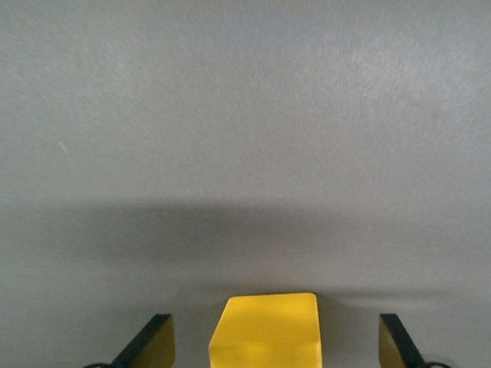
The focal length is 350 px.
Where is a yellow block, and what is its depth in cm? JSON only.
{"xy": [267, 357], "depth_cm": 15.0}
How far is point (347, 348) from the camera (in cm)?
20.5
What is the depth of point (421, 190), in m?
0.19
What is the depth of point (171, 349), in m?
0.15
